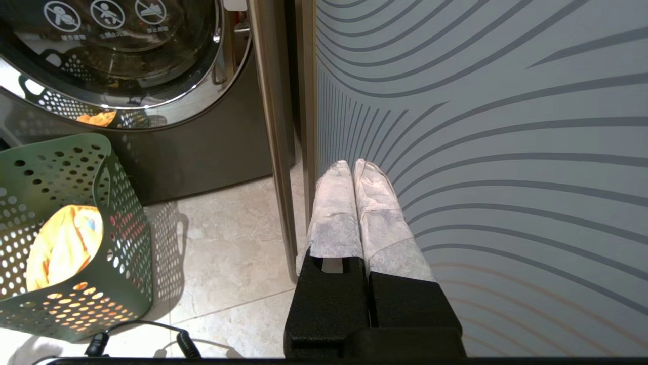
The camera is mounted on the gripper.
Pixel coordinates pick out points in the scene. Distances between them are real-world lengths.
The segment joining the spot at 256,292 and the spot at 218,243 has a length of 17.8 centimeters.
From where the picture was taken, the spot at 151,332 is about 73.8 centimeters away.
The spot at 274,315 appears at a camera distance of 77.0 centimeters.
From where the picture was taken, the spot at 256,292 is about 80.4 centimeters away.
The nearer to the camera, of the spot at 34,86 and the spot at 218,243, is the spot at 34,86.
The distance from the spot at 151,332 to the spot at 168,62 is 59.7 centimeters.
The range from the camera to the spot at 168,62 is 68.1 centimeters.
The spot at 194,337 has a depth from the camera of 73.6 centimeters.
